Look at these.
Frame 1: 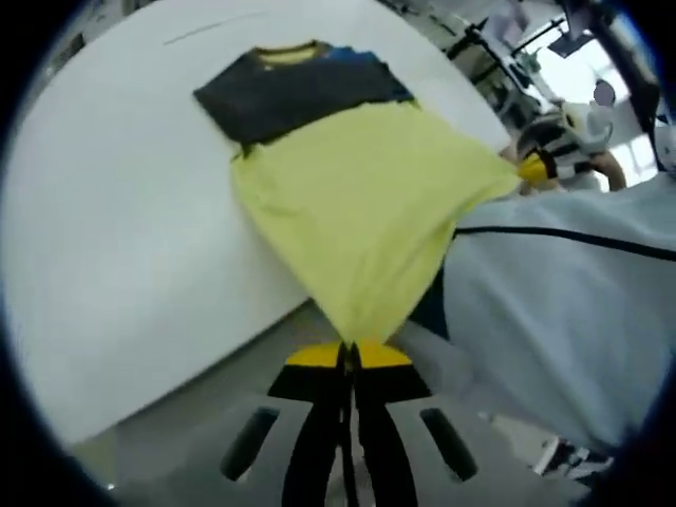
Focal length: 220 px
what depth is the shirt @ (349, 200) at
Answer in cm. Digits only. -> 20.7
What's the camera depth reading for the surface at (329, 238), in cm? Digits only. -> 18.5
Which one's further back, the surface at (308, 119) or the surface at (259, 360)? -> surface at (308, 119)
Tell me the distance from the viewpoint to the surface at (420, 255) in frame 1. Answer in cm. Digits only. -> 18.9
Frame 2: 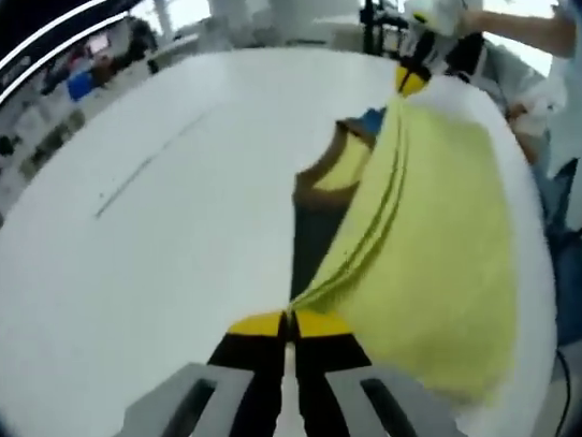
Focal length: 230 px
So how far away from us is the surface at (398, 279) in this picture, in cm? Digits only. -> 14.6
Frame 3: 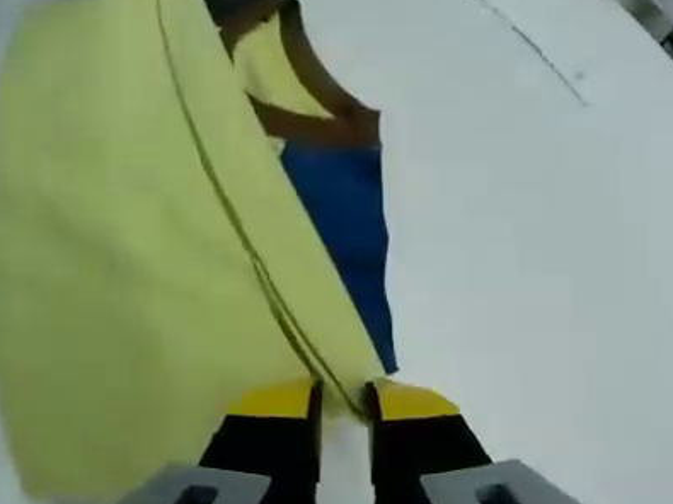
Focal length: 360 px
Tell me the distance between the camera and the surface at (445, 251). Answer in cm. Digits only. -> 17.4
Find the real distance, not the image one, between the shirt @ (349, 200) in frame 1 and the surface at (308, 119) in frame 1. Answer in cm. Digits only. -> 12.8
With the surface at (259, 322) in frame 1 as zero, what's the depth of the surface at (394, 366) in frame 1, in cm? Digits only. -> -11.8
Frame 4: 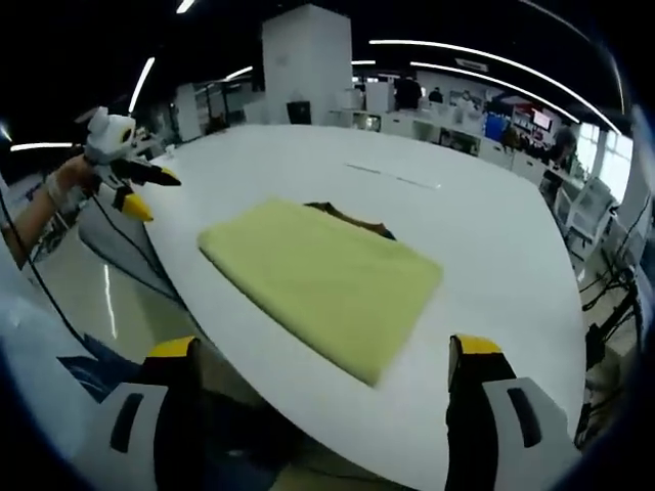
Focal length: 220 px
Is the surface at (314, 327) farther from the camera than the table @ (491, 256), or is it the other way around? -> table @ (491, 256)
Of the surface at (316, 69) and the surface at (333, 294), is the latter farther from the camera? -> no
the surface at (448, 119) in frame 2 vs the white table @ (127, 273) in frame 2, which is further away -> surface at (448, 119) in frame 2
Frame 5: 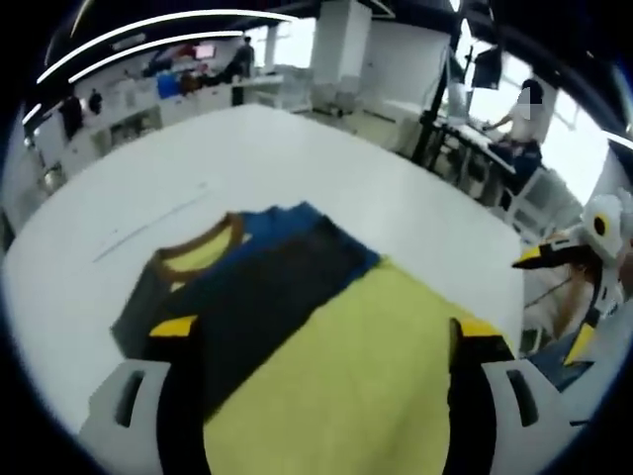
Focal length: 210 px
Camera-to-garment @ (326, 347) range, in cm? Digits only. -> 18.5
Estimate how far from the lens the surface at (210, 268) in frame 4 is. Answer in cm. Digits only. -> 32.1
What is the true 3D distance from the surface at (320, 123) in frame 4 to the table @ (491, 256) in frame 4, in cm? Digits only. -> 306.8
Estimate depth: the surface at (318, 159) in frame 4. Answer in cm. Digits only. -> 71.4
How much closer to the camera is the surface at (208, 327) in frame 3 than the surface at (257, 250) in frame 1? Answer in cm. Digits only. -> 7.6
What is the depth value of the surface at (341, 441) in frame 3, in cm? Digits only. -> 13.4
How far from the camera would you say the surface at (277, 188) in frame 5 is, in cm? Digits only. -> 36.1
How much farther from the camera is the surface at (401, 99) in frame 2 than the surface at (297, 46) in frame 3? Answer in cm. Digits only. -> 9.9
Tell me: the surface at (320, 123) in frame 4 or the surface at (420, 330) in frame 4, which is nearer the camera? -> surface at (420, 330) in frame 4
